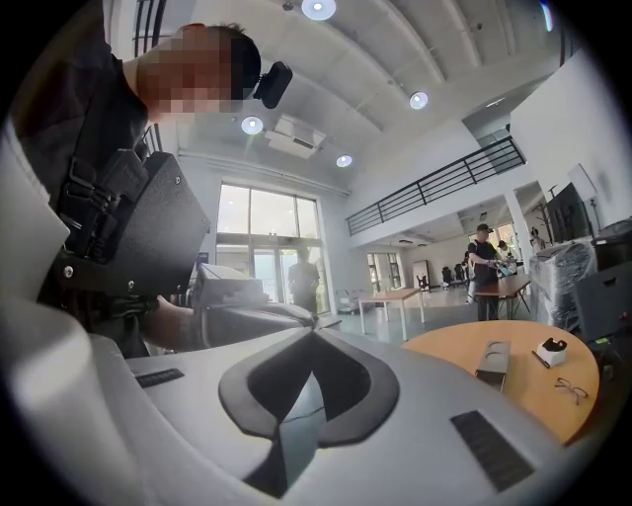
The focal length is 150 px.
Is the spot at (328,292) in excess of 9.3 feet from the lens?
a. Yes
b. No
a. Yes

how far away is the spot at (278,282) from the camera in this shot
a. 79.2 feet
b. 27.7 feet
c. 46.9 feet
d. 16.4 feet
d. 16.4 feet

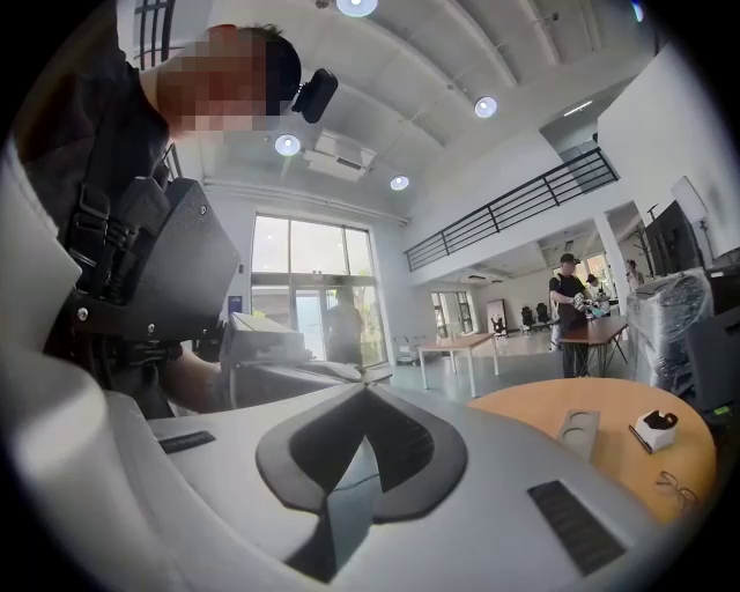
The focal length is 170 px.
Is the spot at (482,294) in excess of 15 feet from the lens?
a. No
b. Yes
b. Yes

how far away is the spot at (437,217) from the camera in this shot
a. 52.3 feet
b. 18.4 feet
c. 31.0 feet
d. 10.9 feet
b. 18.4 feet

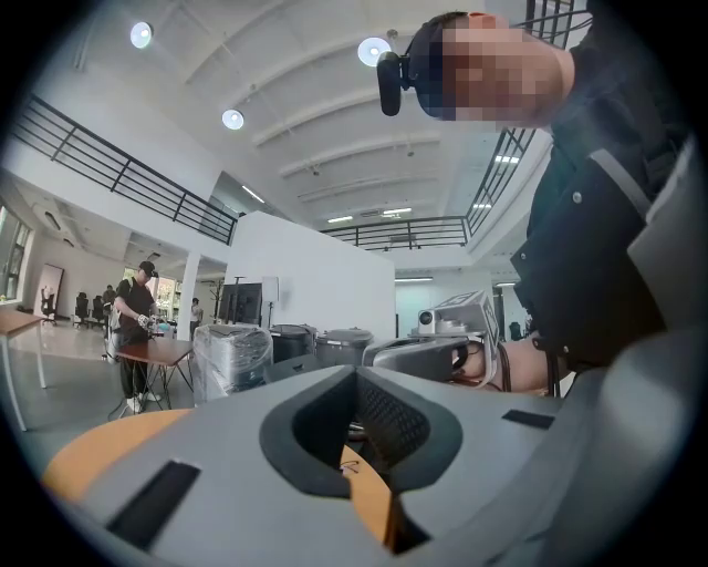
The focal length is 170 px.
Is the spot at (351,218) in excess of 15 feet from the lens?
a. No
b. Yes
b. Yes

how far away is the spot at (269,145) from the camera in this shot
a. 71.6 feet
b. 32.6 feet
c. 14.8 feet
c. 14.8 feet

